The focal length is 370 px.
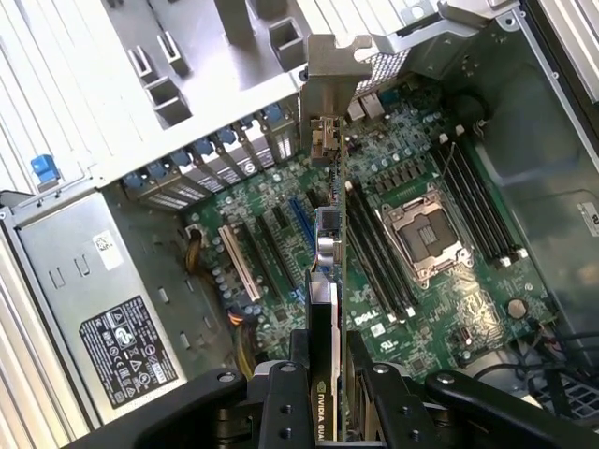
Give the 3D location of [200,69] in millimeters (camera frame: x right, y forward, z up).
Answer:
(-116, 430, 186)

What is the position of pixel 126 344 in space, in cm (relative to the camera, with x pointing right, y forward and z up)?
(-12.1, 25.7, -8.1)

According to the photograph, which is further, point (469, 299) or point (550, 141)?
point (469, 299)

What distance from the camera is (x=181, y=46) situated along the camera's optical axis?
43.1 cm

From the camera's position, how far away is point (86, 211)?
10.27 inches

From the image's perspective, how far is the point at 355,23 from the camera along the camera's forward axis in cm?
43.5

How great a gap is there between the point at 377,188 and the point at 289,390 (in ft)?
1.07

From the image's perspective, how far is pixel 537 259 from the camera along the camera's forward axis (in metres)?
0.39

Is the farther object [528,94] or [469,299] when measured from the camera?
[469,299]

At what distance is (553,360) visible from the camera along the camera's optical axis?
40.1 centimetres

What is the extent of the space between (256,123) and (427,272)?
9.36 inches

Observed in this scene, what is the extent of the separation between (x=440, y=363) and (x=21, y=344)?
0.47 metres

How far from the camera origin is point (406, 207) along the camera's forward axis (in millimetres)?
403

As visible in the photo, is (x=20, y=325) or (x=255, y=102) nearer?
(x=255, y=102)

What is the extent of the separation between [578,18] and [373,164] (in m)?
0.30

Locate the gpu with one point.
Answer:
(326, 271)

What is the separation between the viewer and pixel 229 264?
0.40 meters

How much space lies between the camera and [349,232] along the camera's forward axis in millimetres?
398
